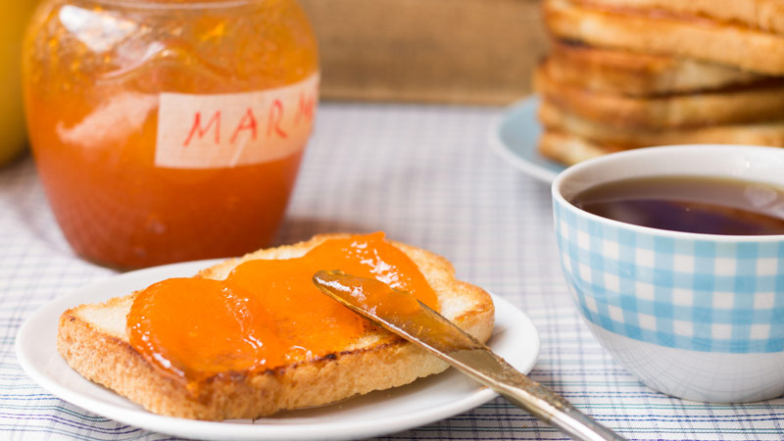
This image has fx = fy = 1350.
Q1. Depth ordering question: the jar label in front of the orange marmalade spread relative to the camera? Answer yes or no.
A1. No

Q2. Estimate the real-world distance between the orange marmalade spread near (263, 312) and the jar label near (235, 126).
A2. The distance is about 10.4cm.

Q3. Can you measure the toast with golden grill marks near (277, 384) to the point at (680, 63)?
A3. approx 23.7cm

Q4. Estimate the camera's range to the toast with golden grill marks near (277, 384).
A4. I'd say 35.6cm.

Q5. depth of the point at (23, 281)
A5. 47.6cm or so.

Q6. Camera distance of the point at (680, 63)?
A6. Around 51.7cm.

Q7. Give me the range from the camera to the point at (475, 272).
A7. About 49.2cm.

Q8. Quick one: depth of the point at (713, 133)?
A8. The point at (713, 133) sits about 52.5cm away.

